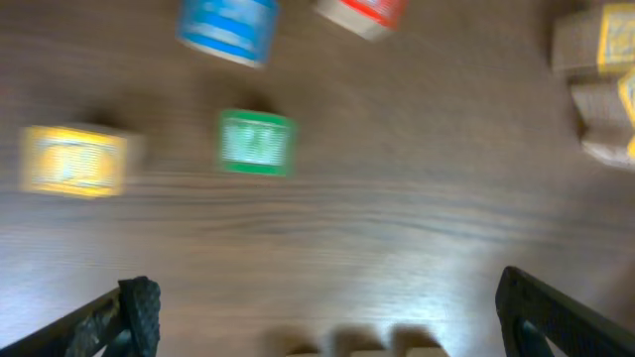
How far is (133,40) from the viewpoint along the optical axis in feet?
0.560

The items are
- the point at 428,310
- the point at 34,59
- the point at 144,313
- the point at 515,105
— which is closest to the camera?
the point at 144,313

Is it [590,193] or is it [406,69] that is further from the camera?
[590,193]

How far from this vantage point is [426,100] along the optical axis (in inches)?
8.08

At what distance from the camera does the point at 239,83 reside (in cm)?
18.4

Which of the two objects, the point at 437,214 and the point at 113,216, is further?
the point at 437,214

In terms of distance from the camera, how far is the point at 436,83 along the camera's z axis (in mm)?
204

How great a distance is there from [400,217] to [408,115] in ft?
0.224

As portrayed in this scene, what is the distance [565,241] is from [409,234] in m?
0.131

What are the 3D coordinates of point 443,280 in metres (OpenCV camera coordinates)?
(0.092, 0.075, 0.236)

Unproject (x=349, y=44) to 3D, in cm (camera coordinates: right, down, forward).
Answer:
(1.8, -8.0, 19.0)

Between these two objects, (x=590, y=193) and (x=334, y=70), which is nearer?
(x=334, y=70)

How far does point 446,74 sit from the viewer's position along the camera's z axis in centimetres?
20.4

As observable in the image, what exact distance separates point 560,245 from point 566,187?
0.046 m

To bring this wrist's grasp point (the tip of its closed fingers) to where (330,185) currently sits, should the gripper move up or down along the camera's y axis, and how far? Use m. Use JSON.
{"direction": "up", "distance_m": 0.029}

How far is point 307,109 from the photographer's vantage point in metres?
0.194

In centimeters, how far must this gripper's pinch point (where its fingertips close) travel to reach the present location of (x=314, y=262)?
12.3

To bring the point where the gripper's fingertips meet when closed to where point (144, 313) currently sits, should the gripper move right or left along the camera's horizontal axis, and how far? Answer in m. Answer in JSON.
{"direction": "left", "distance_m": 0.044}

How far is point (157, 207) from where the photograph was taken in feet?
0.628

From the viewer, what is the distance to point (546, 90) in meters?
0.218

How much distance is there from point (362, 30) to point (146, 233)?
17.5 centimetres

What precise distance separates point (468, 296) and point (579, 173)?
123 mm

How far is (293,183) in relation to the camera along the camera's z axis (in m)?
0.202

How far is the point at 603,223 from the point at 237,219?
0.278 meters

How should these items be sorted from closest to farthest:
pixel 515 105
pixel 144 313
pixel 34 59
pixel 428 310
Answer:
pixel 144 313 < pixel 34 59 < pixel 515 105 < pixel 428 310

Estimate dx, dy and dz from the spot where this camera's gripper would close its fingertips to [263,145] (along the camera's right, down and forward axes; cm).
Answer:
(-2.7, -5.1, 6.8)

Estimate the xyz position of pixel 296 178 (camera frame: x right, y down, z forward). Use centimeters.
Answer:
(-1.4, 0.0, 20.2)
